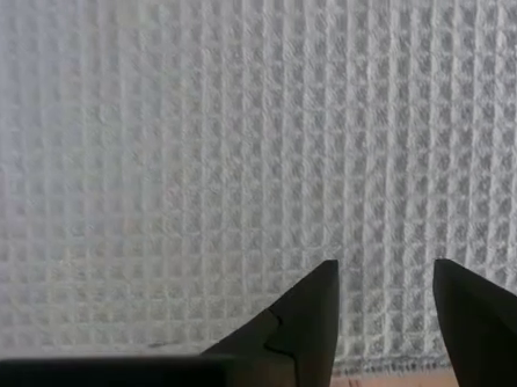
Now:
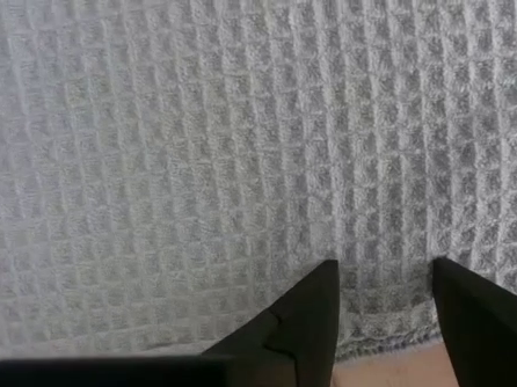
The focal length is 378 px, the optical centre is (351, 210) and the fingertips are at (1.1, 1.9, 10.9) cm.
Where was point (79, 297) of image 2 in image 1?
[85, 283]
